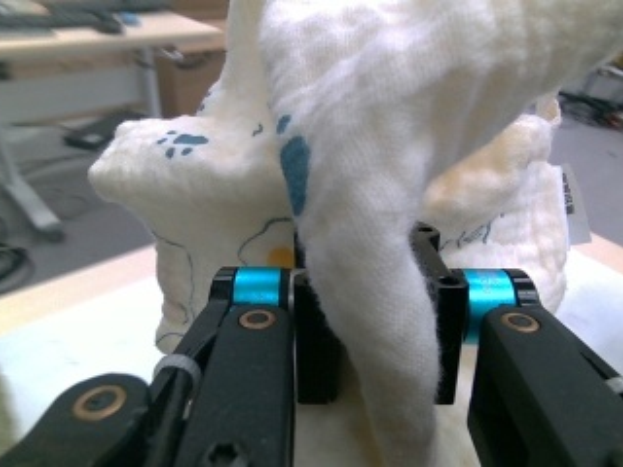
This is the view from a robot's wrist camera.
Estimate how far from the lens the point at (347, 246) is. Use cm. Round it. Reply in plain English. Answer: The estimated depth of the point at (347, 246) from the camera is 7 cm.
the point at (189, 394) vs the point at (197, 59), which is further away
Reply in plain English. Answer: In terms of distance to the camera, between the point at (189, 394) and the point at (197, 59) the larger belongs to the point at (197, 59).
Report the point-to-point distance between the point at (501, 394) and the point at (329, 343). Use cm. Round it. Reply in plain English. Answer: The Euclidean distance from the point at (501, 394) to the point at (329, 343) measures 3 cm.
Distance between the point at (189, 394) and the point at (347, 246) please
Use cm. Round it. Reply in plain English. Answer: The direct distance between the point at (189, 394) and the point at (347, 246) works out to 3 cm.
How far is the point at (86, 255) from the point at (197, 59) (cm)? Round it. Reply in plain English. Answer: As the crow flies, the point at (86, 255) to the point at (197, 59) is 127 cm.
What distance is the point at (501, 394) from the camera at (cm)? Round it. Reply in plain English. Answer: Looking through the camera, the point at (501, 394) is about 6 cm away.
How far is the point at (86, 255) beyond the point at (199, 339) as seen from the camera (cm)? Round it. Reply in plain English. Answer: Taking the point at (199, 339) as the reference, the point at (86, 255) is farther away by 136 cm.
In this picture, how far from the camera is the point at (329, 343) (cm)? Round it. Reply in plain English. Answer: From where the picture was taken, the point at (329, 343) is about 9 cm away.
